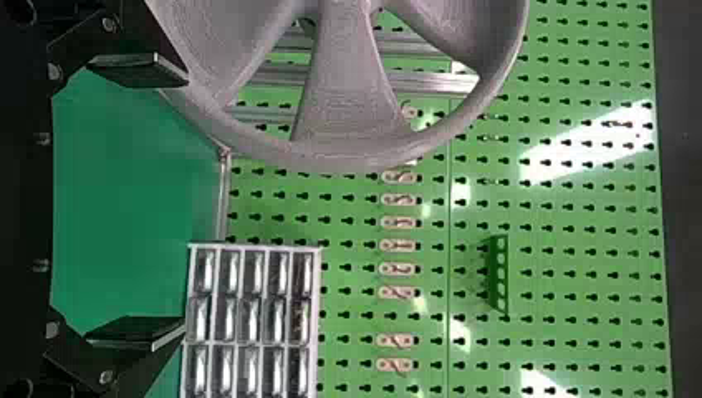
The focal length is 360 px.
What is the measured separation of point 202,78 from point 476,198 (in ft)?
2.22

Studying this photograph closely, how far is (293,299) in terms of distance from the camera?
2.001 ft

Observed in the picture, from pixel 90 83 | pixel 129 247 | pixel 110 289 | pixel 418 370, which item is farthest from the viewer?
pixel 418 370

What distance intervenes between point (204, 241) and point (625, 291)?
2.974ft

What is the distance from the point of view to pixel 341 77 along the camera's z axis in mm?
246

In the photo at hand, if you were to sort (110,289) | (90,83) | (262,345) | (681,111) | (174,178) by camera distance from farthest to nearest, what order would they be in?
(681,111)
(262,345)
(174,178)
(110,289)
(90,83)

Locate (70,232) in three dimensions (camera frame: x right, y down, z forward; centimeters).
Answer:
(-27.2, 2.9, 34.0)

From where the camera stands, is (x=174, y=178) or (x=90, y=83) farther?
(x=174, y=178)

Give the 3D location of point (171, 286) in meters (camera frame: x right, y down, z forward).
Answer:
(-0.285, 0.131, 0.557)

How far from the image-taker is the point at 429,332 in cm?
76.3

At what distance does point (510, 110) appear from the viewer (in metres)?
0.82

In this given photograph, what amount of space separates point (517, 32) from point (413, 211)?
555 mm

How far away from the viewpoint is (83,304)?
36.3 centimetres

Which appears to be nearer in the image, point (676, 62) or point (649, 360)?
point (649, 360)

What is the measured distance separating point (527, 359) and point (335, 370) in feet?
1.36

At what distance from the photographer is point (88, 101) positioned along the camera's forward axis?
358 millimetres

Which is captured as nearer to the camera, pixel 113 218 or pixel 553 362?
pixel 113 218

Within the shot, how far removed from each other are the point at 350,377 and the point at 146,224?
0.51 m

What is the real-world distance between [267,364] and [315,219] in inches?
11.84

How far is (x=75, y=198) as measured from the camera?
1.131 ft

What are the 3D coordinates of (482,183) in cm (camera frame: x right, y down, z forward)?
(29.3, -4.3, 81.0)

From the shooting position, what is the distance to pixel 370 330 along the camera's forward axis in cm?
75.8

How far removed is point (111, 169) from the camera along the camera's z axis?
400 millimetres
